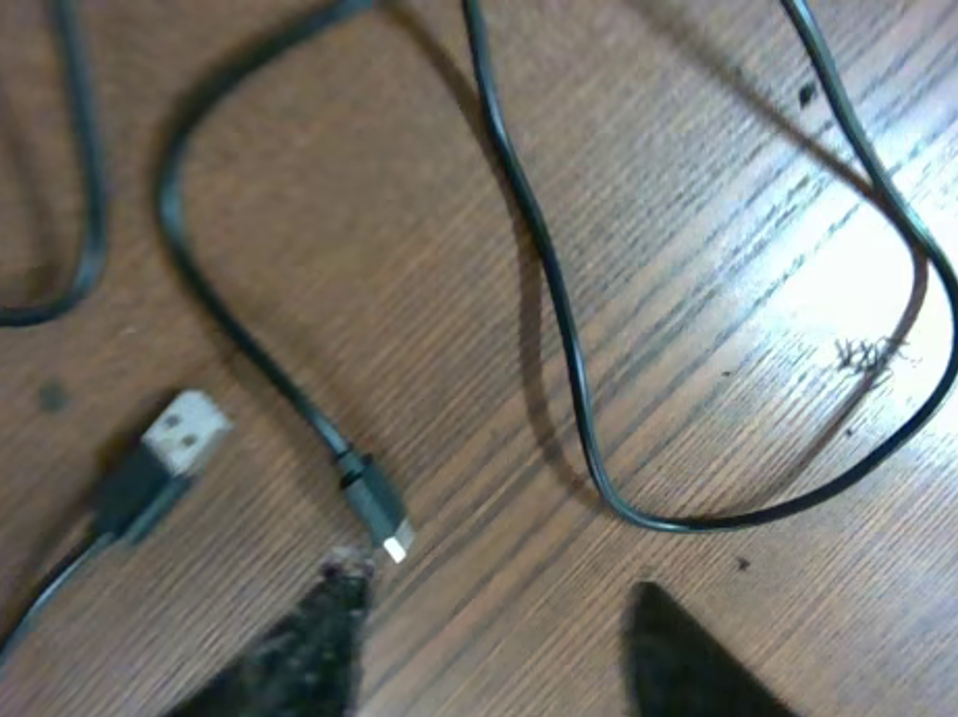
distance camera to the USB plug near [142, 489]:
5 in.
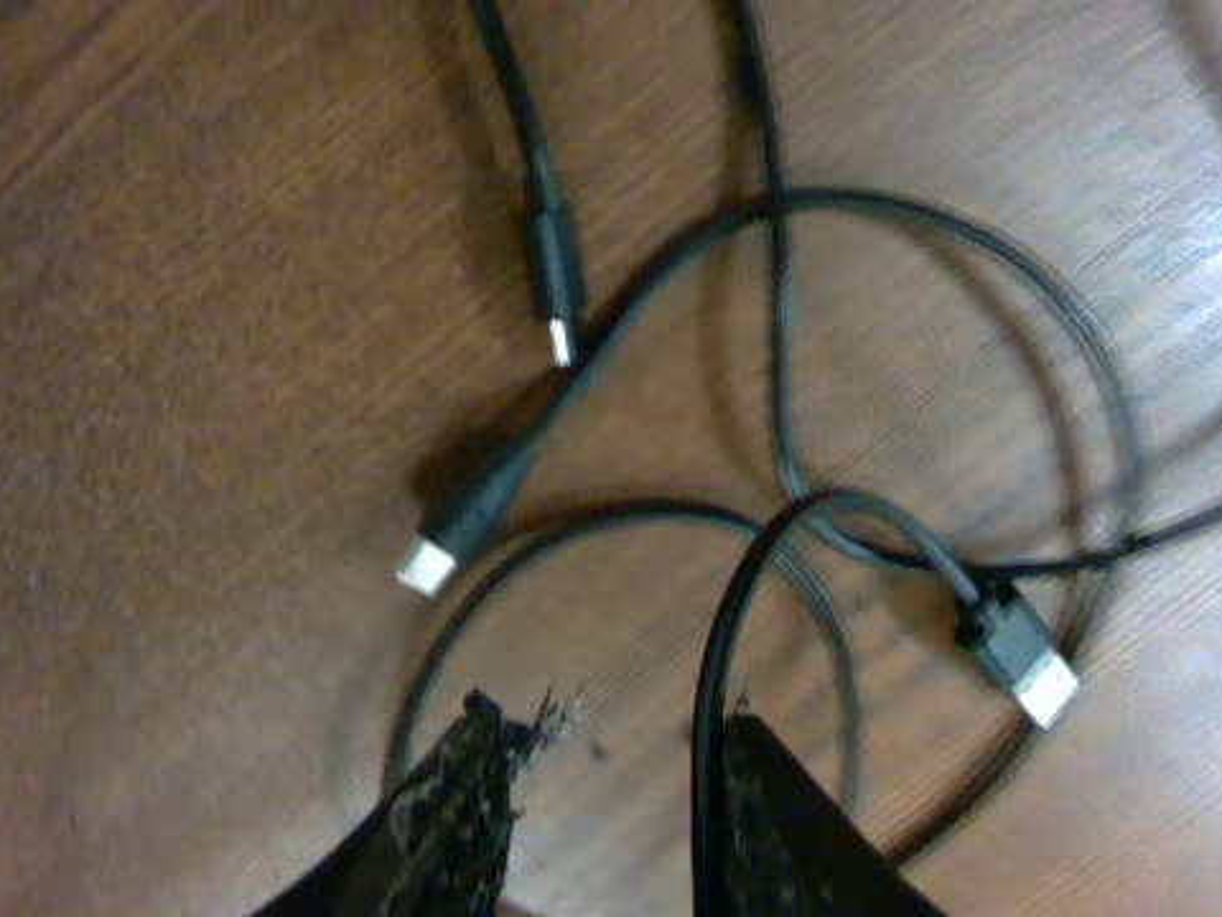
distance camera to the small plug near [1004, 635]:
6 in.
